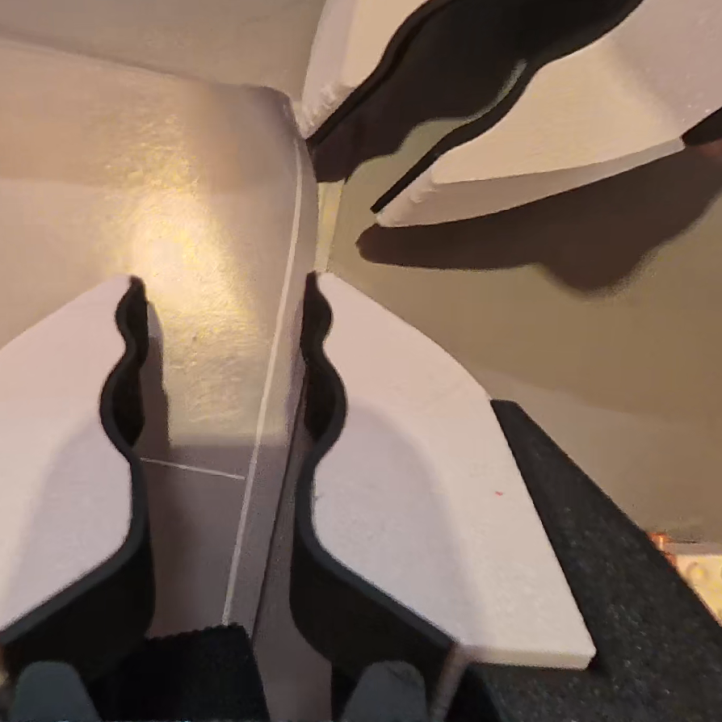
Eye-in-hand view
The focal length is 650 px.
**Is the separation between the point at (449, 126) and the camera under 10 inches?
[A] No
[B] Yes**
[B]

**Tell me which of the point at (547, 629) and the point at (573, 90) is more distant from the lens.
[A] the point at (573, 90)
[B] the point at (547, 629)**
[A]

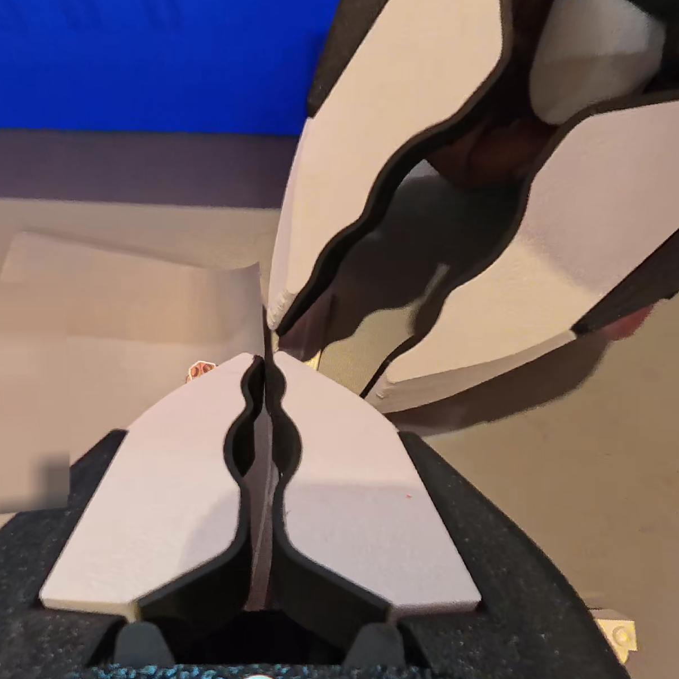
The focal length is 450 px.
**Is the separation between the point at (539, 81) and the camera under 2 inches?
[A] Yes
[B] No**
[B]

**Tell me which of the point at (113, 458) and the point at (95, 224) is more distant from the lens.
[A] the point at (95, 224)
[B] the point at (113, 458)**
[A]

